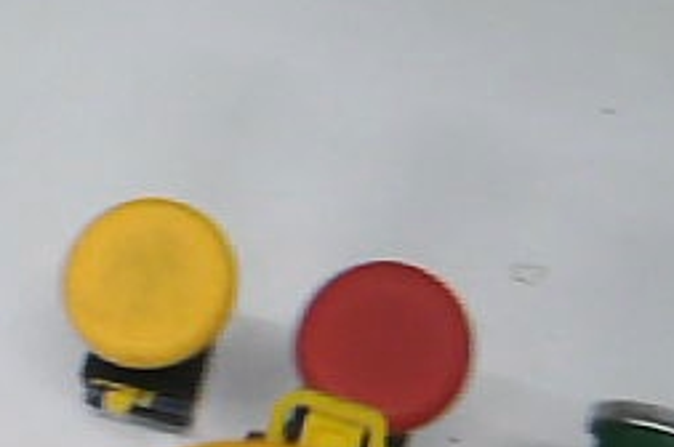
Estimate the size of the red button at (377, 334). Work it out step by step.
Actual span ≈ 3.6 cm
Edge pixels: (312, 300), (465, 381)
Span in the image = √((465 - 312)² + (381 - 300)²) = 173 px
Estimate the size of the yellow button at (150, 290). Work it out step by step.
Actual span ≈ 3.8 cm
Edge pixels: (150, 198), (150, 368)
Span in the image = 368 - 198 = 170 px
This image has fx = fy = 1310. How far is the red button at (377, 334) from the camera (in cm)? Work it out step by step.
Depth = focal length × actual span / span in the image = 1310 × 3.6 / 173 = 27.3 cm
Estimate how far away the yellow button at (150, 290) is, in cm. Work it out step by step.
Depth = focal length × actual span / span in the image = 1310 × 3.8 / 170 = 29.3 cm
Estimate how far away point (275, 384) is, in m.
0.347
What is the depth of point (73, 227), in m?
0.358
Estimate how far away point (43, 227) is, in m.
0.358
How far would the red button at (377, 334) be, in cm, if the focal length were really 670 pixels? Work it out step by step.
Depth = focal length × actual span / span in the image = 670 × 3.6 / 173 = 13.9 cm
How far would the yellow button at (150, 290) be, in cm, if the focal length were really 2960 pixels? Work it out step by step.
Depth = focal length × actual span / span in the image = 2960 × 3.8 / 170 = 66.2 cm
